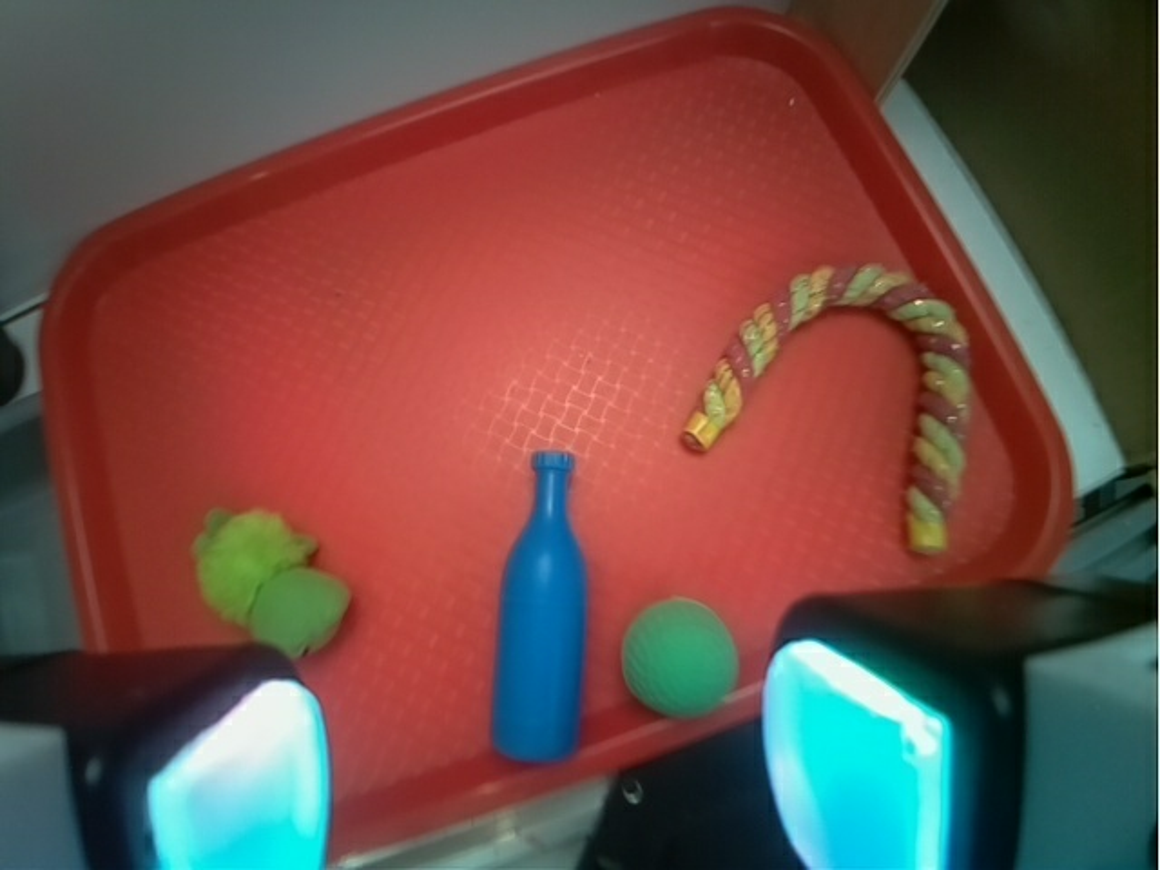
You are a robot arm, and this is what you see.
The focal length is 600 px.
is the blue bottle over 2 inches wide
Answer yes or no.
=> No
